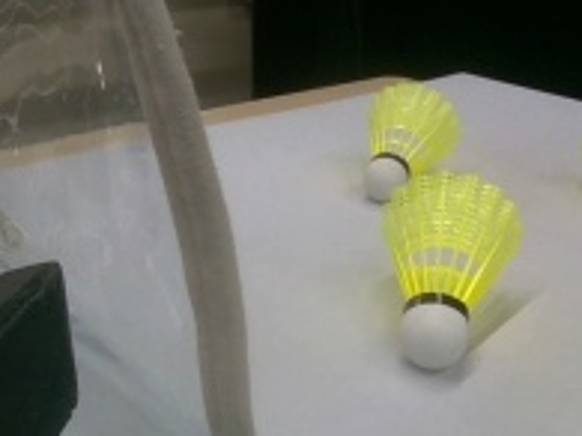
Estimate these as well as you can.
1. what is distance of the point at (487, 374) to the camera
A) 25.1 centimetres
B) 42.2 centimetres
A
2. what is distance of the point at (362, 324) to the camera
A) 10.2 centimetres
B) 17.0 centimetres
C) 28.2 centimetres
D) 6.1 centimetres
C
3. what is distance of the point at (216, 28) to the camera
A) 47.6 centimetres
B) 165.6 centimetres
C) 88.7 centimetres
B
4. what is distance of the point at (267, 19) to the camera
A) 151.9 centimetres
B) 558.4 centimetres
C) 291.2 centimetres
A
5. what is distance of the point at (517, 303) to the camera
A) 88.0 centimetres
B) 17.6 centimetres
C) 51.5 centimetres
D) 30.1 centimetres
D
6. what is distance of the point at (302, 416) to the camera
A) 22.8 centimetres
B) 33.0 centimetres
A
